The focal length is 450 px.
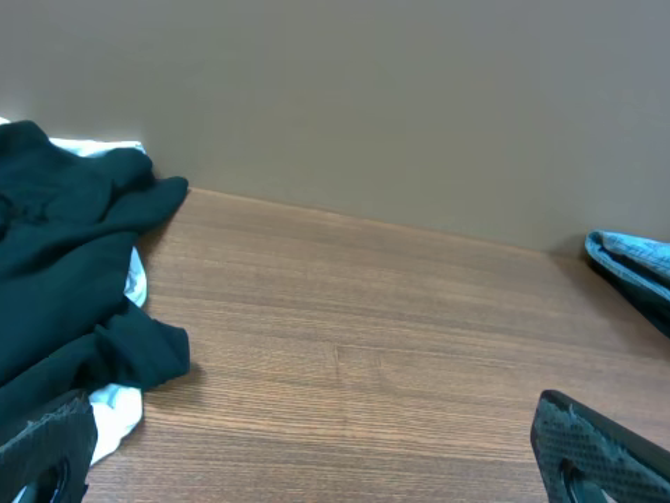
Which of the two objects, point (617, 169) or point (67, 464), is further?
point (617, 169)

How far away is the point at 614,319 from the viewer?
571 millimetres

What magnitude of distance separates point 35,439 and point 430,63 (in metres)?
0.56

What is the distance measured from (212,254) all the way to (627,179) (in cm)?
58.0

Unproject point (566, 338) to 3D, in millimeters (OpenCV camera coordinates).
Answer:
(252, 95, 501)

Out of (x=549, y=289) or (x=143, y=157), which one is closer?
(x=143, y=157)

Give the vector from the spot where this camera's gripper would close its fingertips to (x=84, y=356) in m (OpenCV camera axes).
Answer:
(-0.146, 0.029, 0.169)

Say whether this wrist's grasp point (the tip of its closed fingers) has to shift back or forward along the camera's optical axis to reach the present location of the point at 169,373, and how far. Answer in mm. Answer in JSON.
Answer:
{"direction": "forward", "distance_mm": 194}

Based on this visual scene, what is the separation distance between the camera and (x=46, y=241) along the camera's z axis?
13.39 inches

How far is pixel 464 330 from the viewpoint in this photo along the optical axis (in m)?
0.46

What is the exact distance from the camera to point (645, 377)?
473 mm

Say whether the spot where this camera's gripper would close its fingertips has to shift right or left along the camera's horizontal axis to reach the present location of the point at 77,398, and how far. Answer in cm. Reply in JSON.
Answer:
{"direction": "left", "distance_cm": 4.6}

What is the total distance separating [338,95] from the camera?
55.9cm

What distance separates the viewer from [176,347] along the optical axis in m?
0.30

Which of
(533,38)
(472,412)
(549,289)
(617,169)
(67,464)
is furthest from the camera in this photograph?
(617,169)

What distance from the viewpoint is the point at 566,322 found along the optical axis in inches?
20.93

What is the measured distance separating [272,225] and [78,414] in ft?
1.56

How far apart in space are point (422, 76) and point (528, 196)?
23.8 cm

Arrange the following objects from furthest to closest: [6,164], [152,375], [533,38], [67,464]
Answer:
[533,38]
[6,164]
[152,375]
[67,464]

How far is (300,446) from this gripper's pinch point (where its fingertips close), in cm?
21.9

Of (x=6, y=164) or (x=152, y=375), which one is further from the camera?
(x=6, y=164)

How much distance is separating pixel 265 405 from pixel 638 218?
2.113 ft

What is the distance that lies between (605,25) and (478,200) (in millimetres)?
250

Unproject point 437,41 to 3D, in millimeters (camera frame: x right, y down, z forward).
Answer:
(120, -246, 533)

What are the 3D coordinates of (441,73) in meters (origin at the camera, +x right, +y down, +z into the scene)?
(0.129, -0.216, 0.553)

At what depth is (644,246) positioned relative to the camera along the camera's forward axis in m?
0.61

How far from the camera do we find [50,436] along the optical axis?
0.255ft
